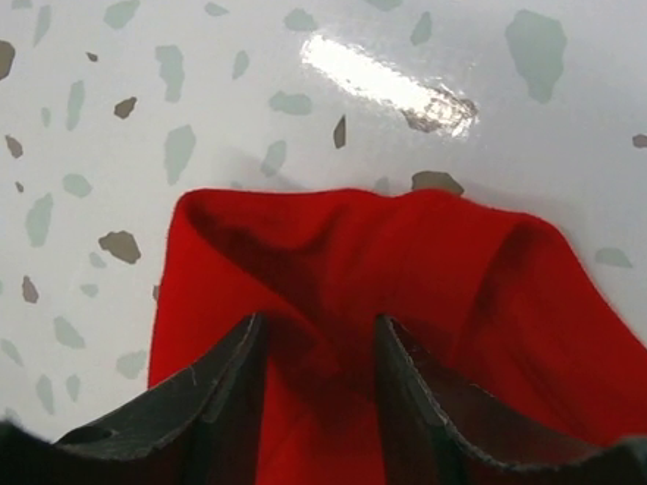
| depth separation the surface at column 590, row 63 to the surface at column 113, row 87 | 2.4 inches. |
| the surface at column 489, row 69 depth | 5.7 inches. |
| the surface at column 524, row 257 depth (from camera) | 5.4 inches. |
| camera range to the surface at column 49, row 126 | 8.3 inches. |
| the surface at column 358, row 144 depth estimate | 6.4 inches. |
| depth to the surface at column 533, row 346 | 5.4 inches. |
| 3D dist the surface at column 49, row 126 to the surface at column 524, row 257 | 6.8 inches. |
